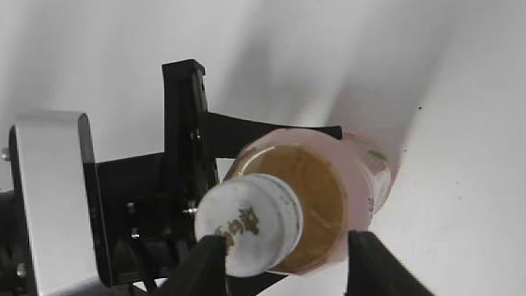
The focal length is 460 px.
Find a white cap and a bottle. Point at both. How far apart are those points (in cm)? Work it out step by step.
White cap: at (255, 209), depth ~ 13.3 cm
Bottle: at (325, 187), depth ~ 17.1 cm
Offset in the image plane ~ 2.4 cm
Depth offset = 17.1 - 13.3 = 3.8 cm
Straight-line distance = sqrt(offset in the image plane**2 + depth offset**2) = sqrt(2.4**2 + 3.8**2) = 4.5 cm
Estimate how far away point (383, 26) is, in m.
0.32
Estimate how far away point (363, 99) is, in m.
0.33
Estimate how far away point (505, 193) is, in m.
0.31
